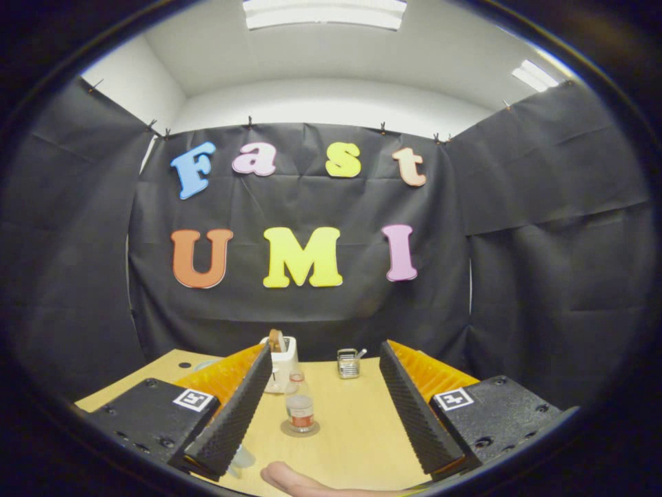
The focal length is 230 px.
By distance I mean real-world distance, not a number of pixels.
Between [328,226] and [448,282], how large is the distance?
0.68m

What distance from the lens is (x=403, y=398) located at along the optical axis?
84 mm

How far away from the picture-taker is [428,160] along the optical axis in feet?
3.83

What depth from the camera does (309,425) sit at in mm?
351

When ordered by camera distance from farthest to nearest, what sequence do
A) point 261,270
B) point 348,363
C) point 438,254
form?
point 438,254
point 261,270
point 348,363

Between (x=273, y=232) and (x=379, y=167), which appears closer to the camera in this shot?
(x=273, y=232)

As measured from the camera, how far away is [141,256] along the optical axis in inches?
33.40

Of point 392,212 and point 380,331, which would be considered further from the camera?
point 392,212

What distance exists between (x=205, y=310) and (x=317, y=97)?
160.5cm

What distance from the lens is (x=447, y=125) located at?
1274 mm

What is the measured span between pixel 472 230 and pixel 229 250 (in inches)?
47.90

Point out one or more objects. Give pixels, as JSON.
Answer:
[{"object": "orange-labelled clear bottle", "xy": [300, 406]}, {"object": "light wooden desk", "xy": [354, 429]}]

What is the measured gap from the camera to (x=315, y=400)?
510 millimetres

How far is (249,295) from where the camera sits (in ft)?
2.98

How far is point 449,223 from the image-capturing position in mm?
1085

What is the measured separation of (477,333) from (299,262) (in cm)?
100.6

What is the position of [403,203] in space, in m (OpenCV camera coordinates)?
(0.369, -0.261, 1.090)

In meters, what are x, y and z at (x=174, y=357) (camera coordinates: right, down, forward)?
(-0.653, 0.518, 0.669)
